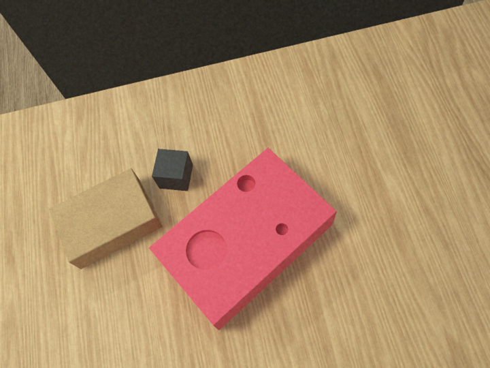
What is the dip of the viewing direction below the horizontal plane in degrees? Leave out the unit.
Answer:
66
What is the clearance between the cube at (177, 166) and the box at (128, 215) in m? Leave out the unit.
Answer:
0.016
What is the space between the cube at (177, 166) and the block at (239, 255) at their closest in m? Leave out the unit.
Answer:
0.039
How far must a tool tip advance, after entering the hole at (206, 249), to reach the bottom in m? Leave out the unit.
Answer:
0.006
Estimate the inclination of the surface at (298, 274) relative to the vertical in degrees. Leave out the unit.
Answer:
90
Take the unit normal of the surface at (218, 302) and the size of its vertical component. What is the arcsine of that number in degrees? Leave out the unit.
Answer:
90
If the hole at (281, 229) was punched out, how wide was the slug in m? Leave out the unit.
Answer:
0.012
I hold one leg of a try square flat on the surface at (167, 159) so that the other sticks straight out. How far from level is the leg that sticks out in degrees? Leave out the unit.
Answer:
90
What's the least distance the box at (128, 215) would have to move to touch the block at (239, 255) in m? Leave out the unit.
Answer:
0.025
